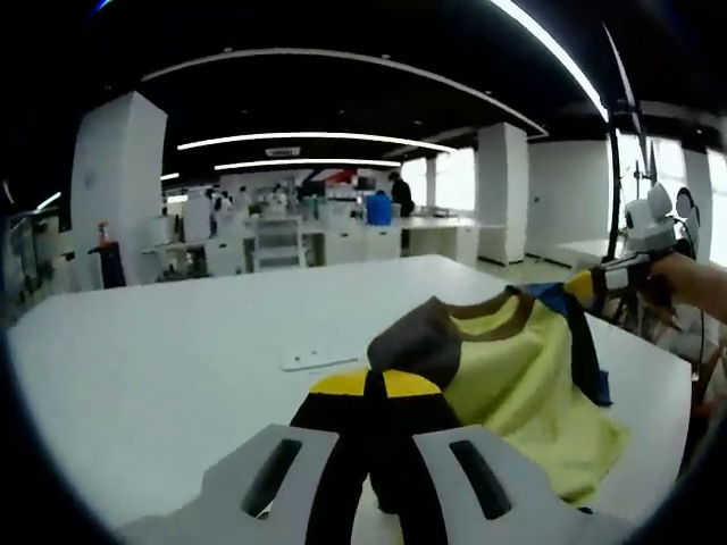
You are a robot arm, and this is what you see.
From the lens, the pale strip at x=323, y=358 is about 1.3 feet away.
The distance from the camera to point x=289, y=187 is 18.1 feet.
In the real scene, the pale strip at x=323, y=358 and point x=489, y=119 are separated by 15.4 feet, point to point.
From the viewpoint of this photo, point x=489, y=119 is 11.2 feet away.
